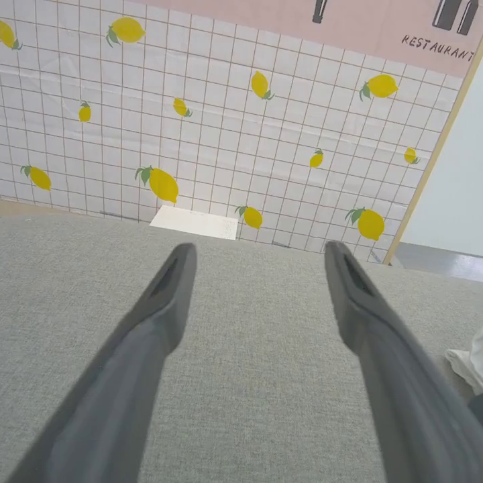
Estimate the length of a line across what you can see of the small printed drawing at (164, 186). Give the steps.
Actual span ≈ 12.2 cm
Endpoints: (142, 168), (177, 197)
Span in pixels = √((177 − 142)² + (197 − 168)²) = 45 px
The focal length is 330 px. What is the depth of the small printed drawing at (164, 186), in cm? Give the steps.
Depth = focal length × actual span / span in pixels = 330 × 12.2 / 45 = 89.5 cm
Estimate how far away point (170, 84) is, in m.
0.802
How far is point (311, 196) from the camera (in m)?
0.928
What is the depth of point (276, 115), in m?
0.829
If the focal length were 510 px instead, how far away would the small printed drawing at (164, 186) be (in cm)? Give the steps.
Depth = focal length × actual span / span in pixels = 510 × 12.2 / 45 = 138.3 cm
